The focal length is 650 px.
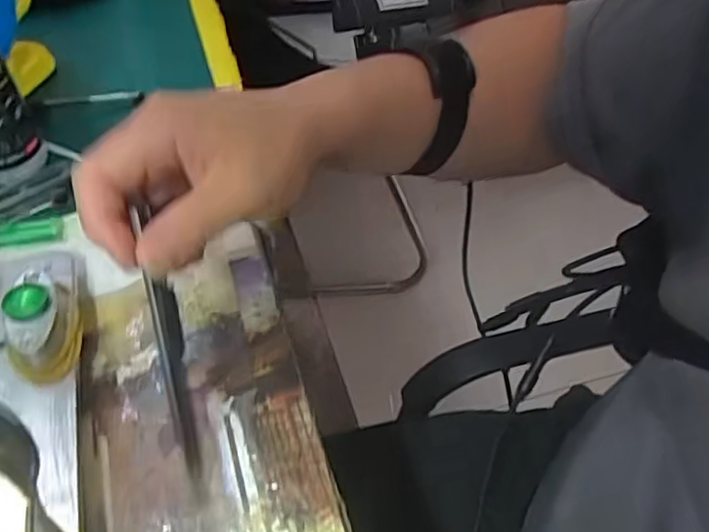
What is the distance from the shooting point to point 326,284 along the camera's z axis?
4.169 ft

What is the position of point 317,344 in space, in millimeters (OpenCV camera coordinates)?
(-73, 154, 1274)

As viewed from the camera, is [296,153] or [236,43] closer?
[296,153]

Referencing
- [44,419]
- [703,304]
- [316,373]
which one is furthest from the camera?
[316,373]

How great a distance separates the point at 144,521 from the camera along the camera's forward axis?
1.028ft

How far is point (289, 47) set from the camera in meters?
0.881

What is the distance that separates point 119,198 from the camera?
0.279 meters

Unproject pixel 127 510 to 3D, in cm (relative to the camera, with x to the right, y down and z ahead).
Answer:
(-11.0, 11.9, 31.6)

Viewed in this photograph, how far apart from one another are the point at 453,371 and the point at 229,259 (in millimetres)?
229

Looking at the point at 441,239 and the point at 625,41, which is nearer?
the point at 625,41

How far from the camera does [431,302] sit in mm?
1324

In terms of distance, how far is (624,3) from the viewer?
0.372 m

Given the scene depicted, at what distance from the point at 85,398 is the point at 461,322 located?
3.435ft

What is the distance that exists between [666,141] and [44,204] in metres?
0.397

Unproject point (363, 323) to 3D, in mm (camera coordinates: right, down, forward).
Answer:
(17, 115, 1312)

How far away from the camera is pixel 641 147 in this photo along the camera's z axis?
13.92 inches

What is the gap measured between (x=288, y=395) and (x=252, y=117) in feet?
0.488

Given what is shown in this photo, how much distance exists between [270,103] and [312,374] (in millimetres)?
979

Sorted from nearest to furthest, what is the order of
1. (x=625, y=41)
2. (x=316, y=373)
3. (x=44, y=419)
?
(x=44, y=419) → (x=625, y=41) → (x=316, y=373)

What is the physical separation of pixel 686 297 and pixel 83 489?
302mm

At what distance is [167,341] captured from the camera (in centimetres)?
29.1

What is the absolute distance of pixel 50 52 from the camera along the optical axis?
0.565 meters
